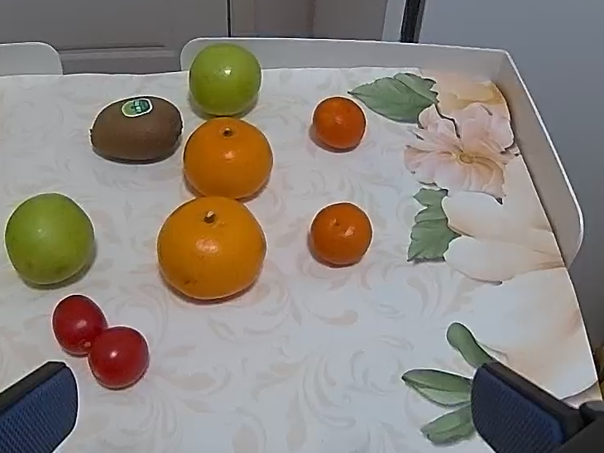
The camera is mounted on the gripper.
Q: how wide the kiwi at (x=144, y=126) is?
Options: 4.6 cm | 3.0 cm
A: 4.6 cm
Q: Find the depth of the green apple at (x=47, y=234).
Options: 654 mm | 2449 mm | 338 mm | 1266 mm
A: 338 mm
